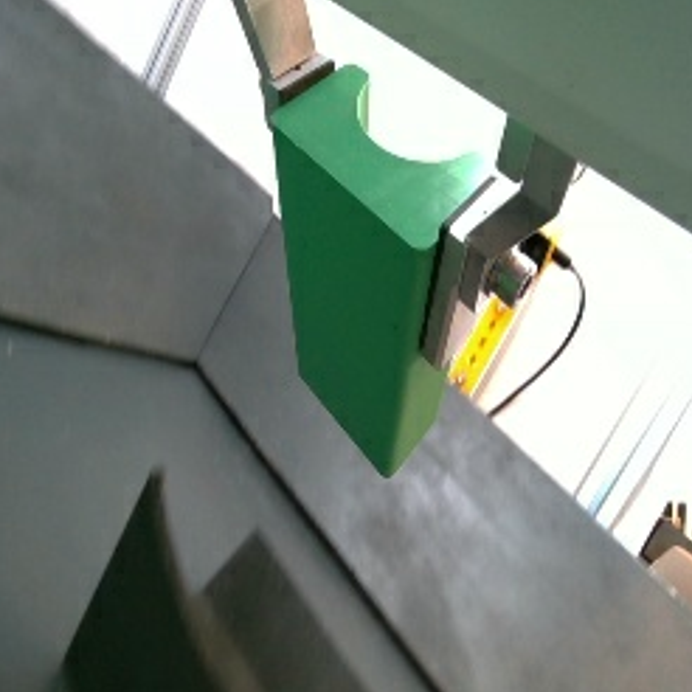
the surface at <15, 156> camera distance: 32.0 centimetres.
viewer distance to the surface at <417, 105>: 64.7 centimetres.
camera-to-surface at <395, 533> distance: 38.5 centimetres.
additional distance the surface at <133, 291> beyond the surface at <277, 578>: 15.1 centimetres.
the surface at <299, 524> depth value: 38.7 centimetres.
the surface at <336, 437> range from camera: 43.1 centimetres.
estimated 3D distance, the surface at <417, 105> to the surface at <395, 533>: 47.2 centimetres.
